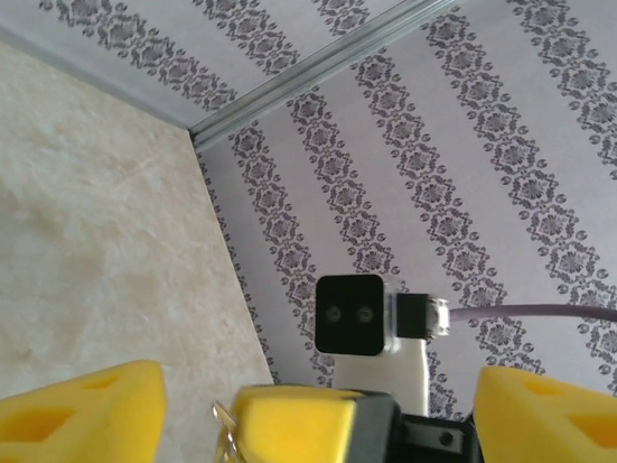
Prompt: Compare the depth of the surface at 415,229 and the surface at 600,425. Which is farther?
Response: the surface at 415,229

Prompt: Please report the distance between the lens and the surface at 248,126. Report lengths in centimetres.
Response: approx. 85 cm

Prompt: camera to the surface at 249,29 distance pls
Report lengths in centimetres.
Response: approx. 67 cm

